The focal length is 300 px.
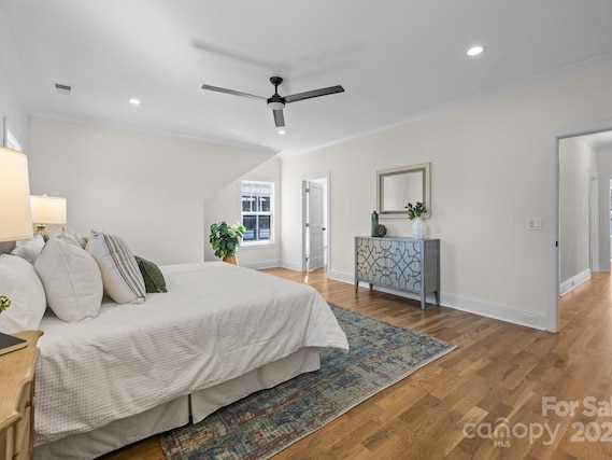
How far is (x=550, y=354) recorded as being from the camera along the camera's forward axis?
2495mm

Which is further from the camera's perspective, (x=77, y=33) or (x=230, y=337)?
(x=77, y=33)

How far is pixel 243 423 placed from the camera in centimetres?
170

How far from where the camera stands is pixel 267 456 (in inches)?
58.3

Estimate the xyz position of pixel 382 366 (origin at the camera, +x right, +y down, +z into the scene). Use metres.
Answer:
(0.60, 1.07, 2.32)

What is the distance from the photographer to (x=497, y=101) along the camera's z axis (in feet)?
11.0

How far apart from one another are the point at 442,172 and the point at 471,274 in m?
1.33

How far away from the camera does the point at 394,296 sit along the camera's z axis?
4.33 metres

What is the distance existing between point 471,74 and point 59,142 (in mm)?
5184

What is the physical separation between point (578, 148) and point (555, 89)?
2.81m

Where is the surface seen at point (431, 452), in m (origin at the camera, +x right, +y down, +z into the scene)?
(0.64, 1.13, 1.50)

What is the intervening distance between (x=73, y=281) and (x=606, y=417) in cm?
312

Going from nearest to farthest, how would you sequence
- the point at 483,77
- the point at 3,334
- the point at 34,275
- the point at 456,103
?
the point at 3,334
the point at 34,275
the point at 483,77
the point at 456,103

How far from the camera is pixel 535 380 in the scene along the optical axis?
2113mm

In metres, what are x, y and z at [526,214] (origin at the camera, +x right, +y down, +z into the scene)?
(2.37, -0.16, 3.16)

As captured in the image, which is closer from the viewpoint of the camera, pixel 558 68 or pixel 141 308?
pixel 141 308

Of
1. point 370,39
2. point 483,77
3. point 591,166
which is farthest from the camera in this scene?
point 591,166

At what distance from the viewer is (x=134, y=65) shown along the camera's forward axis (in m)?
2.78

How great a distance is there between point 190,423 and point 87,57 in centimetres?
308

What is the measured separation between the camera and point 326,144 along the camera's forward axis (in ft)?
18.3

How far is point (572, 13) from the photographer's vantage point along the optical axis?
2044 mm

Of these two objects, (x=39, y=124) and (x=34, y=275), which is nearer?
(x=34, y=275)

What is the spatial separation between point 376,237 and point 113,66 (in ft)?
12.2
